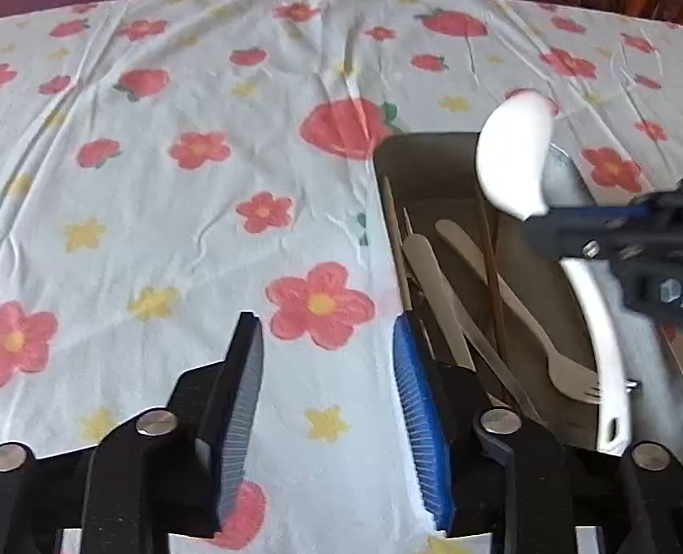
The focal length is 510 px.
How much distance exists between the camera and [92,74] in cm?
40.7

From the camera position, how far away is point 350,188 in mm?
326

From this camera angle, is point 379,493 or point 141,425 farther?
point 379,493

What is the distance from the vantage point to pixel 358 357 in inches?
9.86

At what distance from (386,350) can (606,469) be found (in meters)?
0.184

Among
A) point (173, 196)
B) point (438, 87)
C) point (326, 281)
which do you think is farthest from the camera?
point (438, 87)

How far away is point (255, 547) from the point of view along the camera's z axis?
0.189m

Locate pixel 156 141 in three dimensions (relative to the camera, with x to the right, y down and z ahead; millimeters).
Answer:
(-137, -98, 348)

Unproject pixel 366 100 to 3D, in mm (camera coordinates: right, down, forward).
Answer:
(21, -143, 394)

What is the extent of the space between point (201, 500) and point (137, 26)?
54.4 centimetres

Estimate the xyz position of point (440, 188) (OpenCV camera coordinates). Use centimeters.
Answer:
(6.2, -5.4, 30.8)

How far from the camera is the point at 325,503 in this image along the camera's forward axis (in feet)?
0.670

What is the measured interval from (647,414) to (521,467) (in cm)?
18.0

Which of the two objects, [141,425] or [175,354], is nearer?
[141,425]

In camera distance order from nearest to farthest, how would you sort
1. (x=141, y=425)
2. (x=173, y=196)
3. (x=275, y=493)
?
1. (x=141, y=425)
2. (x=275, y=493)
3. (x=173, y=196)

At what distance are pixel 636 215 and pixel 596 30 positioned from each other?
52.7 cm

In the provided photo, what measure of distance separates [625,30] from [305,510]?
2.284ft

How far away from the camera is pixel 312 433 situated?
0.224 metres

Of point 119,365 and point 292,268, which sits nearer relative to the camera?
point 119,365

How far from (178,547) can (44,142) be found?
1.038 ft

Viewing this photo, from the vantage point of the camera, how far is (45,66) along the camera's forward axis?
0.420 meters

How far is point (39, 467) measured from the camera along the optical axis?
0.067 meters

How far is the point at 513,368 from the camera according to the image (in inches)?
9.78
